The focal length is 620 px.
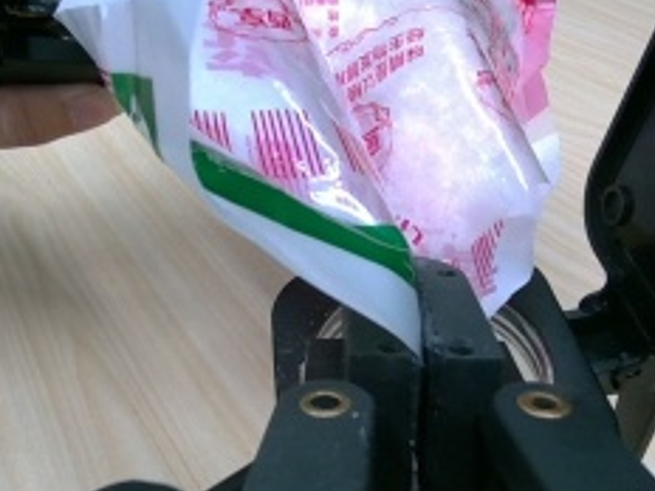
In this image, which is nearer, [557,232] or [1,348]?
[1,348]

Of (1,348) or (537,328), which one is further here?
(1,348)

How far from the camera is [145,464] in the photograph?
0.22 meters

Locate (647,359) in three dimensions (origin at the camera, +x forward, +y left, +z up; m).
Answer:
(0.135, -0.072, -0.026)

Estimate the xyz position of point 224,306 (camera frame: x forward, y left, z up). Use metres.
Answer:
(0.272, 0.045, -0.027)

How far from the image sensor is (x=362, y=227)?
0.09 meters

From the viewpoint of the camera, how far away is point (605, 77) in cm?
39.9

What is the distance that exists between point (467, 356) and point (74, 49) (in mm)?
155

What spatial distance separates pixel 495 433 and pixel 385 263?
0.03 m

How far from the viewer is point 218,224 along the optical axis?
313 mm

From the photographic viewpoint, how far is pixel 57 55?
0.585 feet

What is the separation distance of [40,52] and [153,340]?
0.416 ft

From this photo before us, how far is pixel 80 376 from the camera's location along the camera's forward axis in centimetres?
24.8

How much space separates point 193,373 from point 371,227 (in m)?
0.18

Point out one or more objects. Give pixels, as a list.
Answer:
- bag [385, 86]

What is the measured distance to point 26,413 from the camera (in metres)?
0.24

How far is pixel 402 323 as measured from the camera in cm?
8.6

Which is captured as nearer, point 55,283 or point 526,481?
point 526,481
